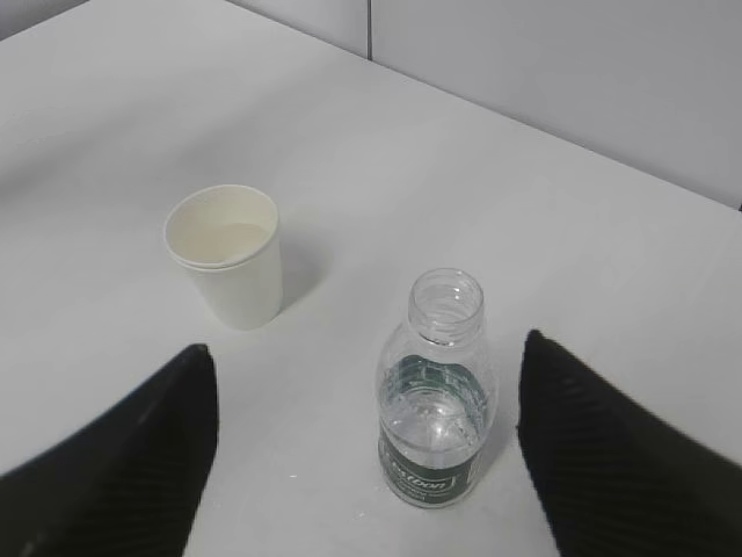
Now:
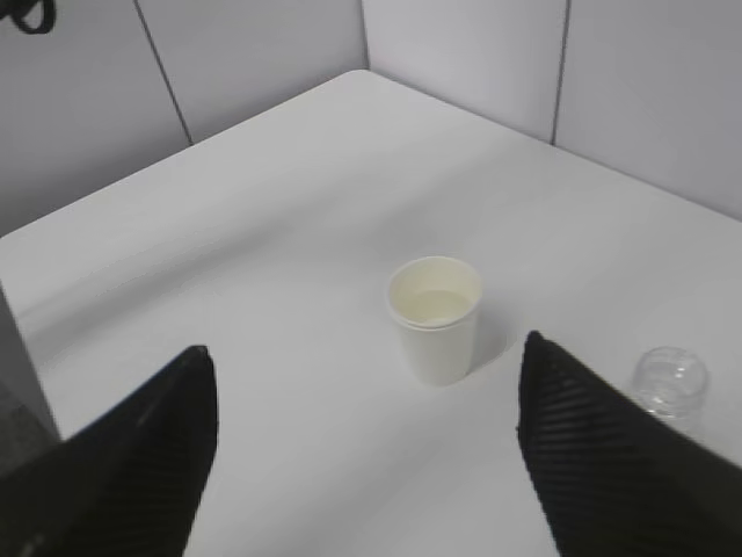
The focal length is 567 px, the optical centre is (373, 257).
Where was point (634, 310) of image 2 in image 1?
[448, 229]
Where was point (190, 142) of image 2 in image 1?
out of view
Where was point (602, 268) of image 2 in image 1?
[418, 188]
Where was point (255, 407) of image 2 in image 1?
[25, 382]
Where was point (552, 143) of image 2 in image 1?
[369, 58]
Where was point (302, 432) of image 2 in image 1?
[83, 403]
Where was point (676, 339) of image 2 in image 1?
[486, 254]
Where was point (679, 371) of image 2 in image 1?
[456, 293]
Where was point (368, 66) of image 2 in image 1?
out of view
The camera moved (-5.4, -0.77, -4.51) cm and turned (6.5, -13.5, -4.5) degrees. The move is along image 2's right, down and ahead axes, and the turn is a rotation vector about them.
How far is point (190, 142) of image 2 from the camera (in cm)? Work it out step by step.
In image 1: out of view, so can't triangulate
Depth by eye ≈ 89.0 cm
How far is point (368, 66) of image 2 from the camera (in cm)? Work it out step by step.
In image 1: out of view, so can't triangulate
Depth by eye ≈ 99.8 cm
